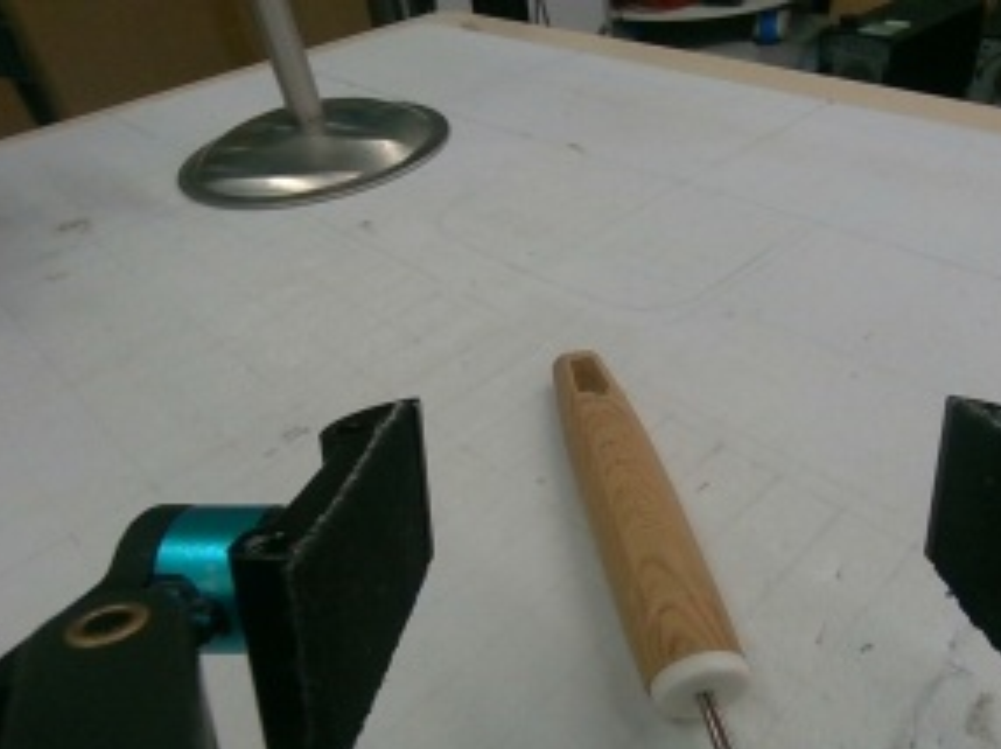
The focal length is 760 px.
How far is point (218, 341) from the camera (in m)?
0.284
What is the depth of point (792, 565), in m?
0.184
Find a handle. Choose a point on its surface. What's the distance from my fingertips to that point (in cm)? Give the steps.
Where the fingertips would meet: pixel (661, 463), depth ≈ 11.2 cm
Handle: pixel (666, 596), depth ≈ 15.6 cm
Forward = object depth - fingertip depth = 15.6 - 11.2 = 4.4 cm
Right of the fingertips ≈ 0.5 cm
Down from the fingertips ≈ 3.0 cm
Straight-line distance = √(forward² + right² + down²) = √(4.4² + 0.5² + 3.0²) = 5.3 cm
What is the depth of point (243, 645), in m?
0.070
